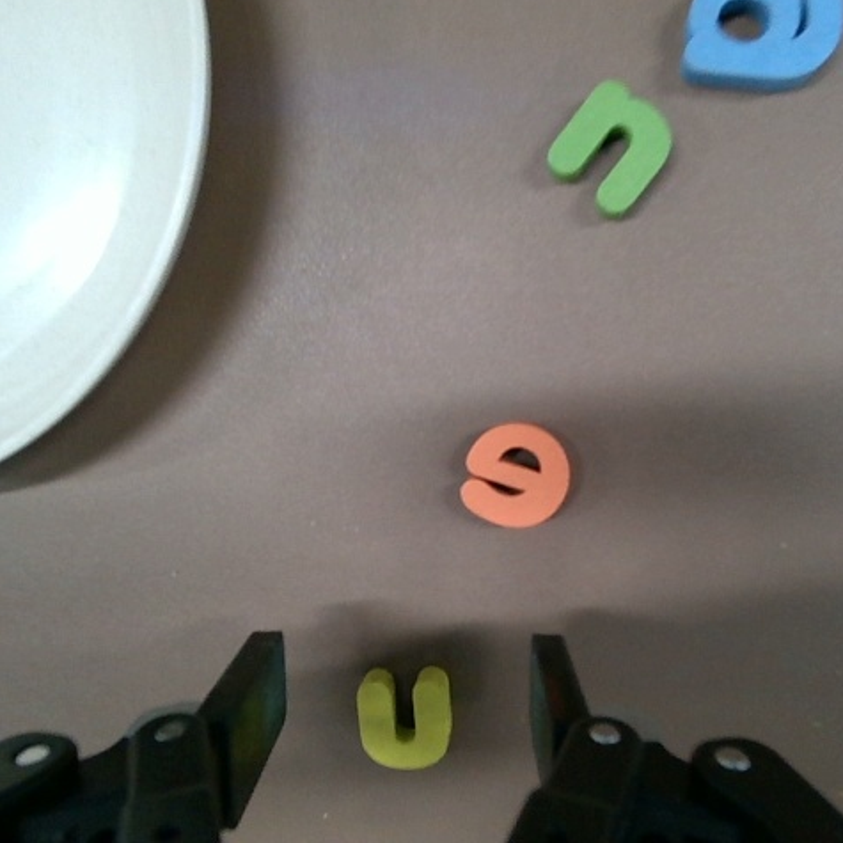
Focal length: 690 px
> Suppose you stand behind the camera facing the same way. Which shoulder, right or left, is the beige plate at [9, 222] farther from?
right
> If the camera panned left, would the beige plate at [9, 222]'s distance from the centre of the view grow?
no
